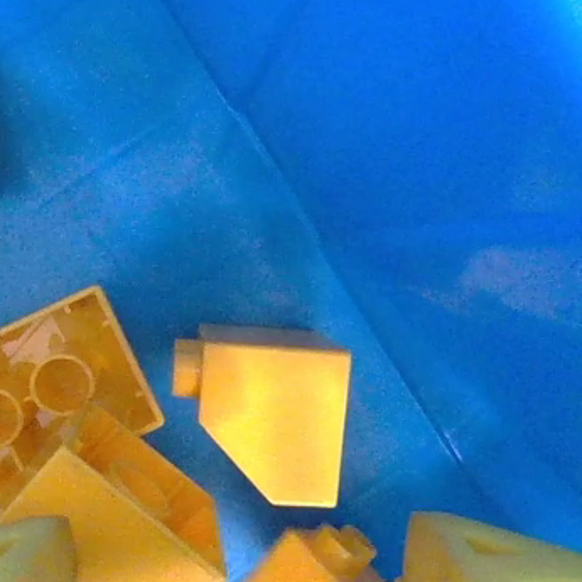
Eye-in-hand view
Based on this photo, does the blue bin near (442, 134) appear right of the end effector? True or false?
True
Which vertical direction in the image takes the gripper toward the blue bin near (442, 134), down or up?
Up
